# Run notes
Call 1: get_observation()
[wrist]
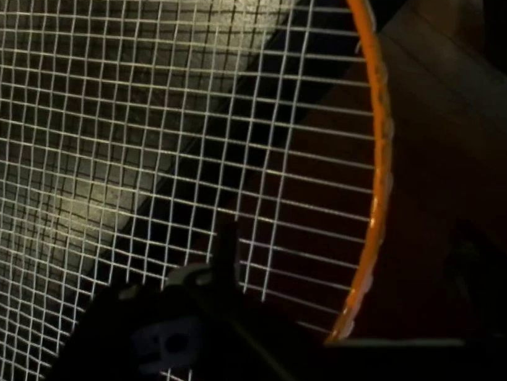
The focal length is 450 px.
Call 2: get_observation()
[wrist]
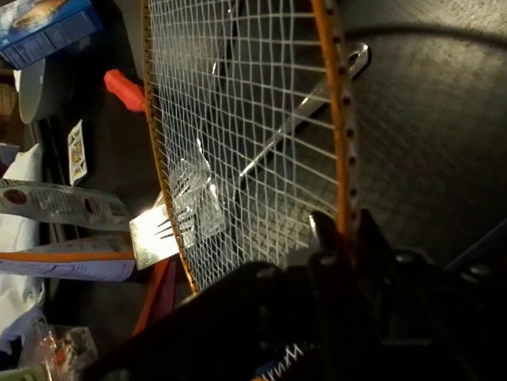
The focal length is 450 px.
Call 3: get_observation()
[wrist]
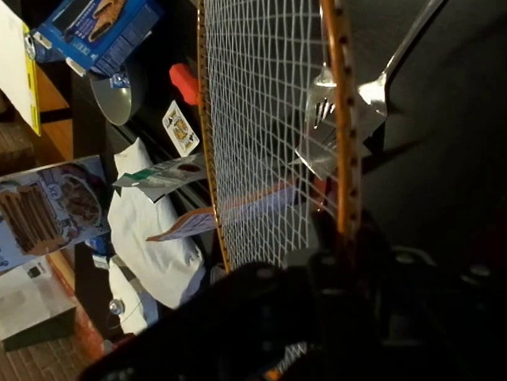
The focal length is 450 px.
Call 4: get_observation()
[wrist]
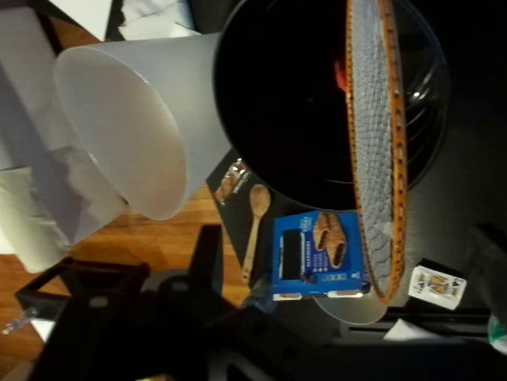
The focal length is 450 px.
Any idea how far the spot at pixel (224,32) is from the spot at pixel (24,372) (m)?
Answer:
4.973 metres
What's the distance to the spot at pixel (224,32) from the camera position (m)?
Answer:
0.508 metres
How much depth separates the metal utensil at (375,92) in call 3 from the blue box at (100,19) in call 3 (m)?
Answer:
0.268 metres
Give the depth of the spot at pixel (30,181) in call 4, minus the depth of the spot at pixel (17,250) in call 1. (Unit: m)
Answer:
1.729 metres
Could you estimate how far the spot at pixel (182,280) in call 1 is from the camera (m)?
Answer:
0.119 metres
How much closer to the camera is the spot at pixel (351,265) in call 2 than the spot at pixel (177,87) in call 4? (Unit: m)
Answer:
0.472 metres
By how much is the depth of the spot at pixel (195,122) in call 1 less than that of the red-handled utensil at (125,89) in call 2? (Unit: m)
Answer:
0.372 metres
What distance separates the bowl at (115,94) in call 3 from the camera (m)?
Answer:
0.897 metres
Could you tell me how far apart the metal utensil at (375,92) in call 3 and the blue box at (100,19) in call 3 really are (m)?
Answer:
0.509 metres
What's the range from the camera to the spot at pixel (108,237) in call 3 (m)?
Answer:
1.284 metres
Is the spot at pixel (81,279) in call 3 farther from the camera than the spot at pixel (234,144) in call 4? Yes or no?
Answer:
Yes
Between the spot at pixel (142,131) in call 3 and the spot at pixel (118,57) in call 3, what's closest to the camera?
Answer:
The spot at pixel (118,57) in call 3
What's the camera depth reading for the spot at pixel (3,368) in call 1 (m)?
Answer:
0.278 metres
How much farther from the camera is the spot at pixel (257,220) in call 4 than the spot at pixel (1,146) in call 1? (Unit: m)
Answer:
0.755 metres
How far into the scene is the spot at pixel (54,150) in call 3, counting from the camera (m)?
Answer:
4.180 metres
